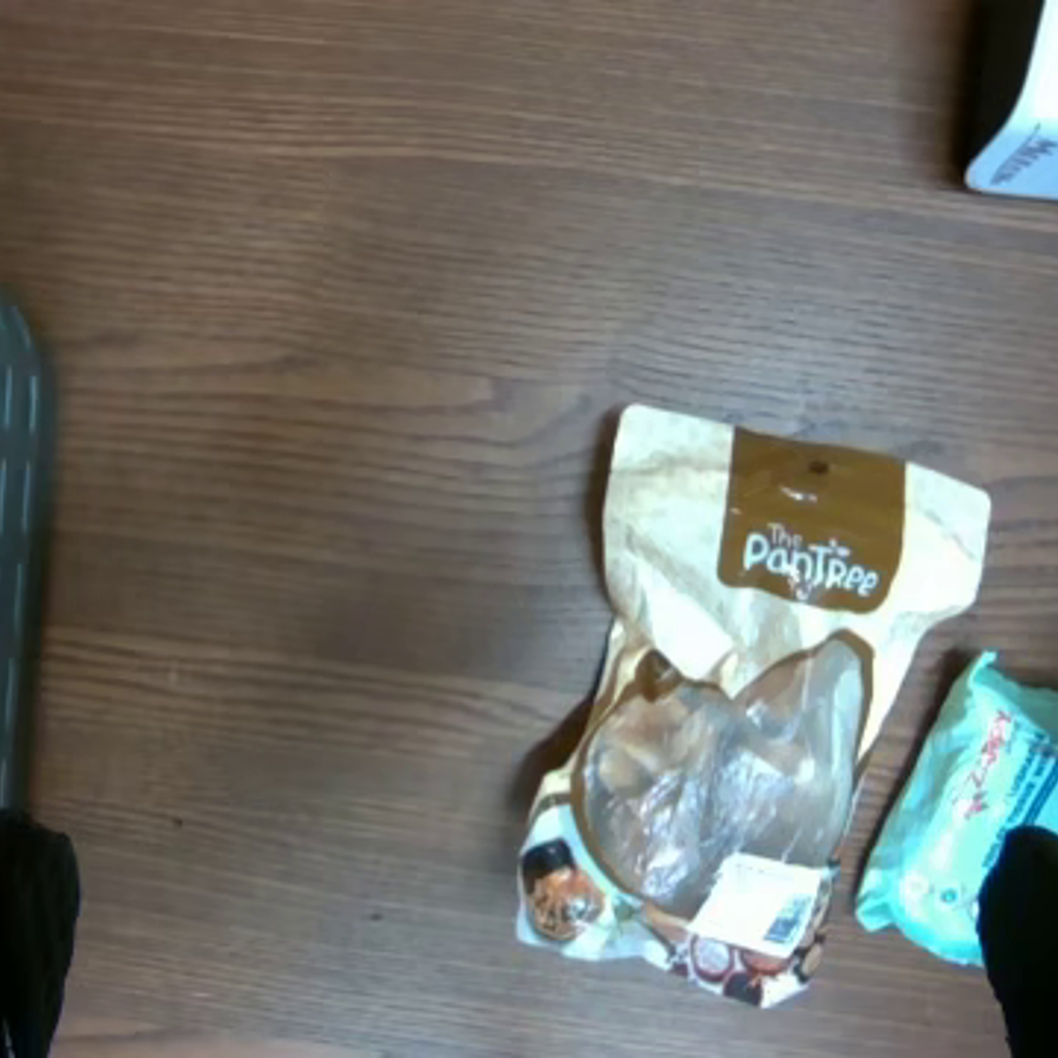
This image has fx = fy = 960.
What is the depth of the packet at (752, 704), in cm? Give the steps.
Actual size: about 21.3 cm
Opposite edges: (689, 980), (812, 444)
Size in the image = sqrt((812 - 689)^2 + (980 - 444)^2) = 550 px
Distance from the camera = focal length * actual size / size in the image = 960 * 21.3 / 550 = 37.2 cm
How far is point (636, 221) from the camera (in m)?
0.392
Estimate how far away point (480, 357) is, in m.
0.393
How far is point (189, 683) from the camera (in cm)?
39.5
